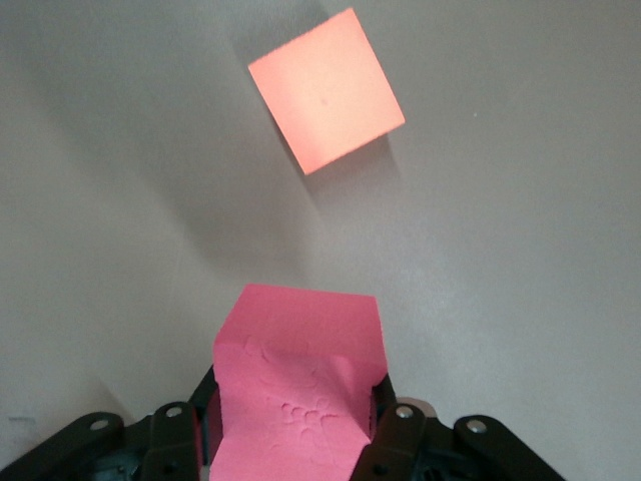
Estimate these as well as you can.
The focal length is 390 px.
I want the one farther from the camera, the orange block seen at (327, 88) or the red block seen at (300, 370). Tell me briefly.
The orange block.
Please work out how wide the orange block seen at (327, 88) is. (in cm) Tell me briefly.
Best guess: 5.9 centimeters.
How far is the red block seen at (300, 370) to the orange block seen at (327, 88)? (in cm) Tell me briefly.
Roughly 13.7 centimeters.
